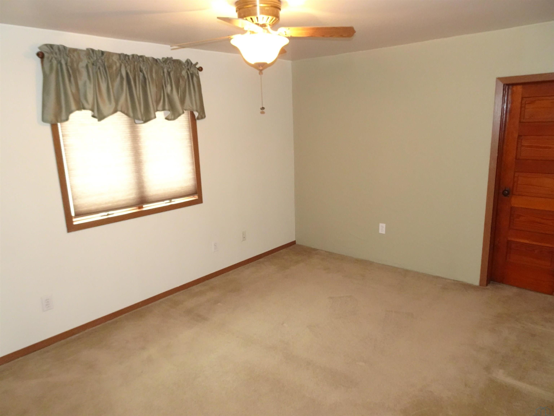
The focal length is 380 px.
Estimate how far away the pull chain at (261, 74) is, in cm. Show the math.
Opposite edges: (261, 70), (262, 114)
Physical size: about 25.8 cm
Size in the image = sqrt((262 - 261)^2 + (114 - 70)^2) = 44 px
Distance from the camera = focal length * physical size / size in the image = 380 * 25.8 / 44 = 222.8 cm
